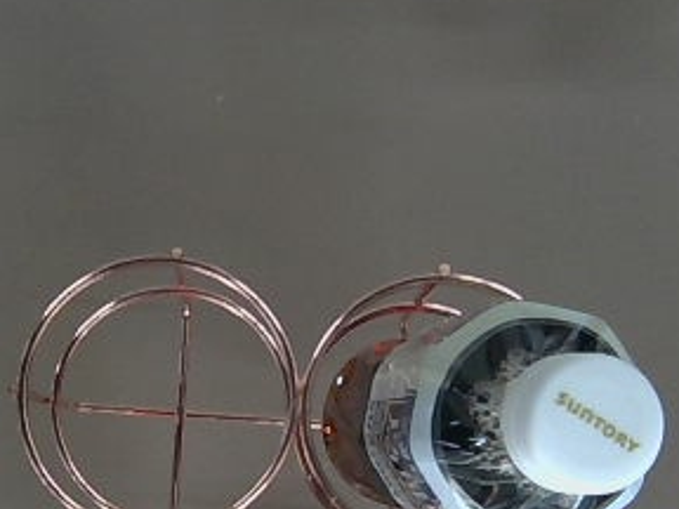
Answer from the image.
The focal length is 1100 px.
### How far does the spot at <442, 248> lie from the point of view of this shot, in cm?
53.6 cm

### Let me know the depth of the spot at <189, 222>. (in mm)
531 mm

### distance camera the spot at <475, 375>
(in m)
0.344 m

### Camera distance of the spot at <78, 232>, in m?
0.527 m

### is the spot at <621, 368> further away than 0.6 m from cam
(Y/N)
N

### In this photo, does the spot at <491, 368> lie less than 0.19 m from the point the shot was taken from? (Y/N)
N

